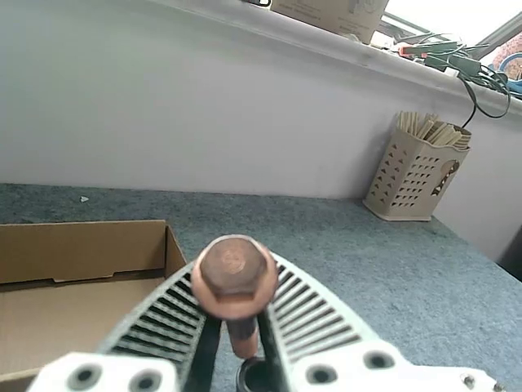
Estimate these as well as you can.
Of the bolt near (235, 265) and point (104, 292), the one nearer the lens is the bolt near (235, 265).
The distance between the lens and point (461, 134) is 64 cm.
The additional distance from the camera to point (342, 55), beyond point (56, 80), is 11 cm.
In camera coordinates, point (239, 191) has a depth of 60 cm.
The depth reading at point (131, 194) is 50 cm.
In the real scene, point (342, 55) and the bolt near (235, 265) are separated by 48 cm, point to point.
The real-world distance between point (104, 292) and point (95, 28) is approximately 27 cm.
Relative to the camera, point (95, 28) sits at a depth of 39 cm.
